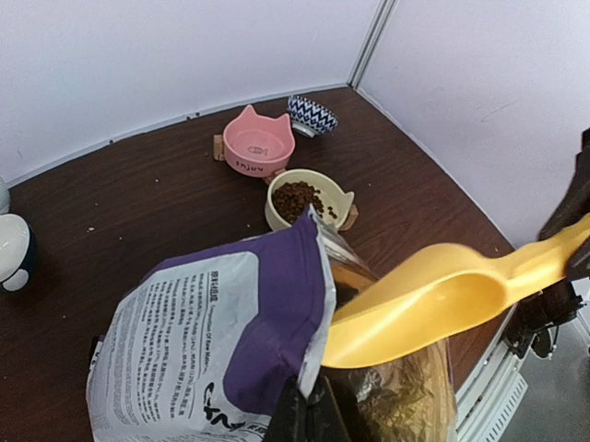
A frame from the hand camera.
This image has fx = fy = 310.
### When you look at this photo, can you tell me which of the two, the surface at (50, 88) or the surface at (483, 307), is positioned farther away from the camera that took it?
the surface at (50, 88)

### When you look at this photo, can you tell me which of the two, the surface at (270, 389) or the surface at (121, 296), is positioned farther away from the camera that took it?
the surface at (121, 296)

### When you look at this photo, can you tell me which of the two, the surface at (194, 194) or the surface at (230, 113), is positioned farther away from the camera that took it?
the surface at (230, 113)

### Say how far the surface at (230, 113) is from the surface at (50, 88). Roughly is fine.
about 375 millimetres

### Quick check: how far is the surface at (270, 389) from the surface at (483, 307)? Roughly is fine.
about 122 millimetres

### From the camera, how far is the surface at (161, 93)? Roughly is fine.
about 530 millimetres

